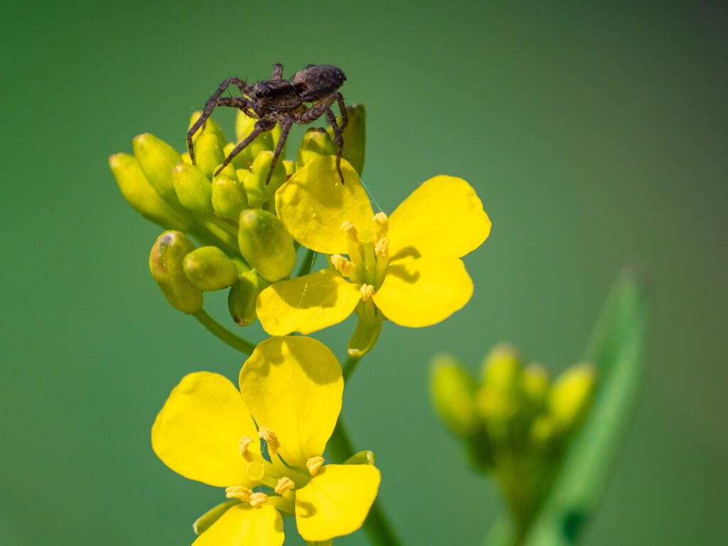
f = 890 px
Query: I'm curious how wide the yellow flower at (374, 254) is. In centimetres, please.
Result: about 1.3 cm
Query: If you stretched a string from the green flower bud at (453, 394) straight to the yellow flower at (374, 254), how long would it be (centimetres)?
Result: about 1.7 cm
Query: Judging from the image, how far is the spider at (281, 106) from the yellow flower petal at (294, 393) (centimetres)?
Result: about 1.8 cm
